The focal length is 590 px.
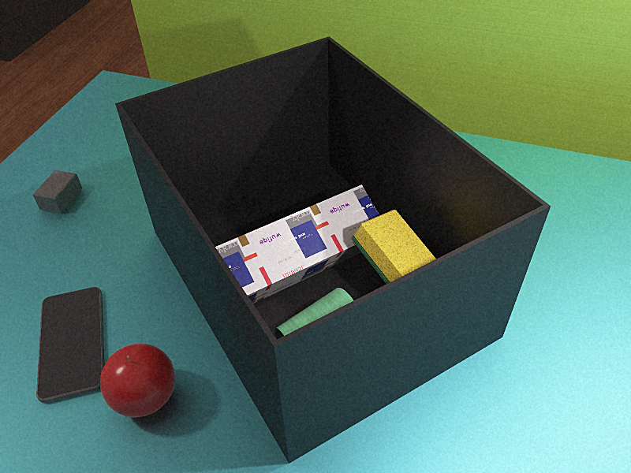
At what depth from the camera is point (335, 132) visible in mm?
887

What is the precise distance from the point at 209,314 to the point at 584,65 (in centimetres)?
78.4

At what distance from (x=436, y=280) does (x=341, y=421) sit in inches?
7.74

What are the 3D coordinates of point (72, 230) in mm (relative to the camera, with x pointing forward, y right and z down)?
(863, -357, -9)

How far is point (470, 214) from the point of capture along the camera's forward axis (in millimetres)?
670

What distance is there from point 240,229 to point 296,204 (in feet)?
0.313

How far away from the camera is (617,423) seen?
640 mm

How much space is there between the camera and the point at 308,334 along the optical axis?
473 millimetres

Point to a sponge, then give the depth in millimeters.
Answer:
(391, 246), 697 millimeters

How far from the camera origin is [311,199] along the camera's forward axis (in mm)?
896

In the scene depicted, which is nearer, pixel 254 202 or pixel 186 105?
pixel 186 105

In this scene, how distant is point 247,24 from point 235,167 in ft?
1.527

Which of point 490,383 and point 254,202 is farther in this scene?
point 254,202

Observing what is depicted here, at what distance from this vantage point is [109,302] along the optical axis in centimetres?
77.0

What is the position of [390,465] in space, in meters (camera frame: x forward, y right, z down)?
(0.613, 0.079, 0.239)

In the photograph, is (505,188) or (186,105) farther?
(186,105)

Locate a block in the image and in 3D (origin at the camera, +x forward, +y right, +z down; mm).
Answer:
[57, 191], at (874, -383, -66)

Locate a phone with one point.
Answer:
[70,344]

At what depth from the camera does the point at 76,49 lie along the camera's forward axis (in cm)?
264.0

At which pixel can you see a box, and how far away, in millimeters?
(298,244), 727 millimeters

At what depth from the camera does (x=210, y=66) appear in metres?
1.287
